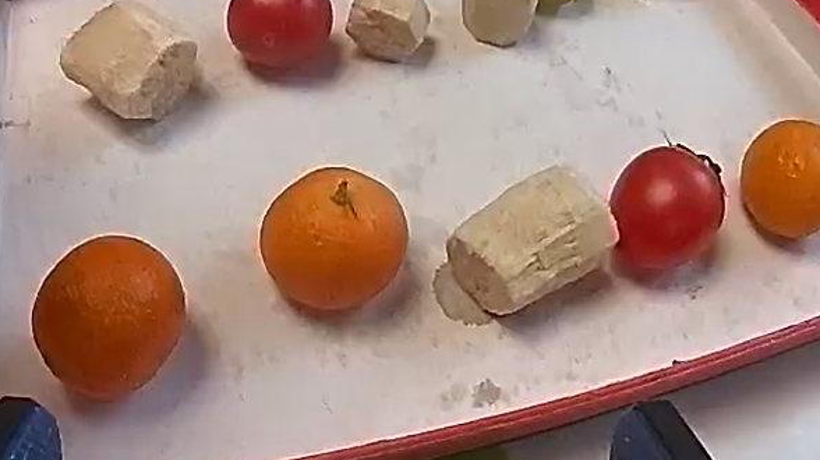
width of the orange fruit at x=110, y=305 in scene (inches): 1.4
range the red tomato at x=281, y=10 to the orange fruit at x=110, y=305 (inches): 4.4
the orange fruit at x=110, y=305 camera range (inches): 6.9
